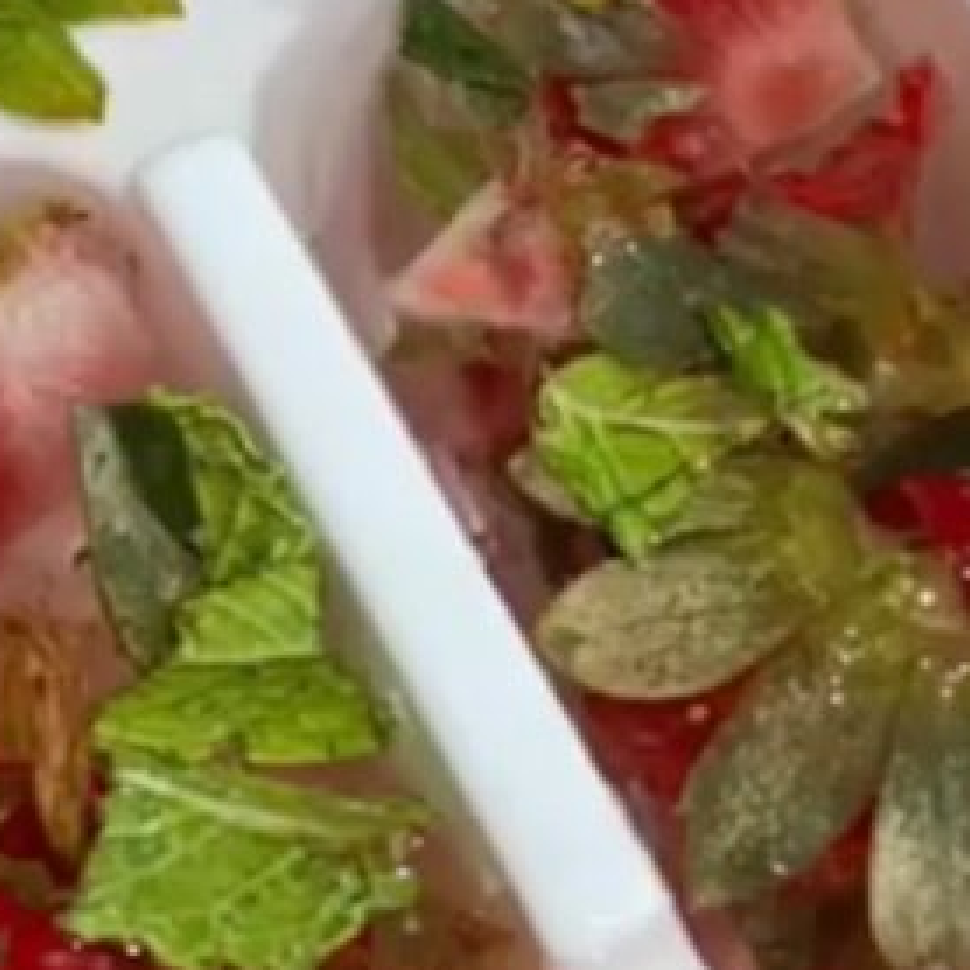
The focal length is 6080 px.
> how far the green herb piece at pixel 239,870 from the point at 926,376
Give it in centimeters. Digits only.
4.0
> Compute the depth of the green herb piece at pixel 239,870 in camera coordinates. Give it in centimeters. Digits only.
24.2
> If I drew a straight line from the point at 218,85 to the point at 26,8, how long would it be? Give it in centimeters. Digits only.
0.9
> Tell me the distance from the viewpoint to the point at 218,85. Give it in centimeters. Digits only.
26.5
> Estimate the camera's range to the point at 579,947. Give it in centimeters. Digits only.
23.8
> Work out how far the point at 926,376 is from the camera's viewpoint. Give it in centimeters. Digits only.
26.2
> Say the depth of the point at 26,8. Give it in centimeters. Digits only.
26.6
